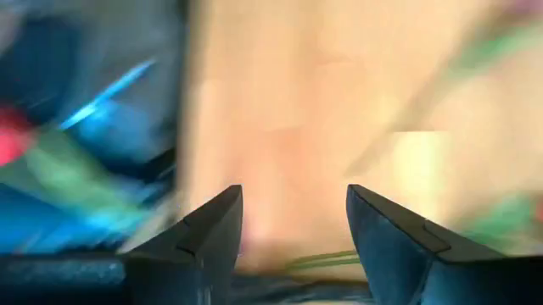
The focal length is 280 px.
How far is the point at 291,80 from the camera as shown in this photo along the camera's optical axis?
1.416 ft

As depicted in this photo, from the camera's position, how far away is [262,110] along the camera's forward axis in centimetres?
43.4

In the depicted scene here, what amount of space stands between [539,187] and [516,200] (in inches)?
1.07

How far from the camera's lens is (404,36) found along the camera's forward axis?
39.4 centimetres

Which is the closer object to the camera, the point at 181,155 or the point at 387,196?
the point at 387,196

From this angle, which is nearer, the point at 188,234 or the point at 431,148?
the point at 188,234

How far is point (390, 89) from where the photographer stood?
0.383 meters

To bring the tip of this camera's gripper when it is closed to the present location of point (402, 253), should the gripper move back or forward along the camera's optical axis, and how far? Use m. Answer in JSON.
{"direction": "back", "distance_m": 0.039}

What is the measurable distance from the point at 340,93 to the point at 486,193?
21.9 cm

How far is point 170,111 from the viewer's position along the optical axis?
484 mm

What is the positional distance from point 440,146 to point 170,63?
1.504 ft

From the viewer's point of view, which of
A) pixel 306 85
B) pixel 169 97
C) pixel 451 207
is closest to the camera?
pixel 451 207

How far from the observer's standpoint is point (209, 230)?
0.067 metres

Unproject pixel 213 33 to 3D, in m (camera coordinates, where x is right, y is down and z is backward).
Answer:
(-0.104, -0.213, -0.499)

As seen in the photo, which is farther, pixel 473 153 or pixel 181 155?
pixel 181 155

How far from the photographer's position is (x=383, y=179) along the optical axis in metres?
0.360

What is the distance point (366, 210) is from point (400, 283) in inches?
0.91

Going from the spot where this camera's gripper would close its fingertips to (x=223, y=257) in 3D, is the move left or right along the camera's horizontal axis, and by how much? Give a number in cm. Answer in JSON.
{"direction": "left", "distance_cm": 2.4}

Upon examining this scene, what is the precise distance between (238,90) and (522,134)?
1.263 feet

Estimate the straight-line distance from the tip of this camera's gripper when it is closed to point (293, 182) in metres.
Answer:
0.288

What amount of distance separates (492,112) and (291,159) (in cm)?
26.2

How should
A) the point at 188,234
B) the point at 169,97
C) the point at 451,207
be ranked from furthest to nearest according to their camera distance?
the point at 169,97
the point at 451,207
the point at 188,234

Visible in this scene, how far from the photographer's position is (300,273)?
1.192 ft

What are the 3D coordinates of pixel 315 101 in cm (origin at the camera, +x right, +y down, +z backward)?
(6.7, -7.4, -41.2)

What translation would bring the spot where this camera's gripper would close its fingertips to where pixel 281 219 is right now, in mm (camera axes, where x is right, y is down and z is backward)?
(5, 79, -278)

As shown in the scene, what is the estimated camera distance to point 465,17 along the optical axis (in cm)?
37.4

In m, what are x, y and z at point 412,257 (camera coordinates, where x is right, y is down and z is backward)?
(0.035, 0.026, -0.066)
